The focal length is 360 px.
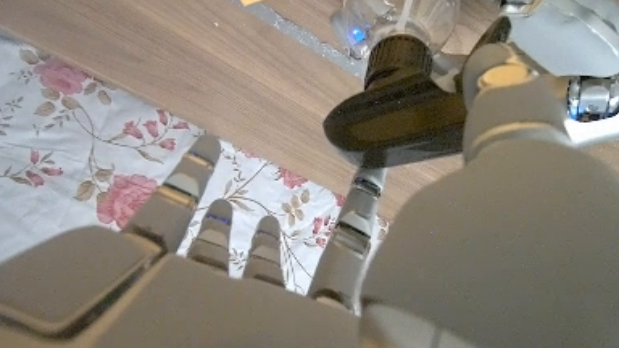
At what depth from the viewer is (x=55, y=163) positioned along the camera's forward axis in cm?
48.3

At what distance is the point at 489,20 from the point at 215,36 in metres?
0.280

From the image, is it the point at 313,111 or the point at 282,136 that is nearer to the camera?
the point at 313,111

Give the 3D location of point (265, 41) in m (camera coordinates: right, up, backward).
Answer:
(-0.050, 0.135, -0.404)

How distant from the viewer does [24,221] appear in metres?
0.447

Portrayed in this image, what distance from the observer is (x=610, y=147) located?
0.432m

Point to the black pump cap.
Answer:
[400, 113]

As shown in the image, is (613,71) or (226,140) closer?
(613,71)

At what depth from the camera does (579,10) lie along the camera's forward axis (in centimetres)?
18.4

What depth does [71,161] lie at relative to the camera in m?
0.493

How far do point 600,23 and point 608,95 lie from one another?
0.126ft

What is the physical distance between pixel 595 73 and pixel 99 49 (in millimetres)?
519

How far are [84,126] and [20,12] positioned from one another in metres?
0.143

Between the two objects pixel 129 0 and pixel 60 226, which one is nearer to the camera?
pixel 129 0

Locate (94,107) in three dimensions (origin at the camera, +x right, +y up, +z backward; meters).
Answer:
(-0.318, 0.090, -0.527)

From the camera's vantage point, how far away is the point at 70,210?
0.474m

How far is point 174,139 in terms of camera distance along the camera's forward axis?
56.6cm

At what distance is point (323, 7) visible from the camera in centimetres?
35.6
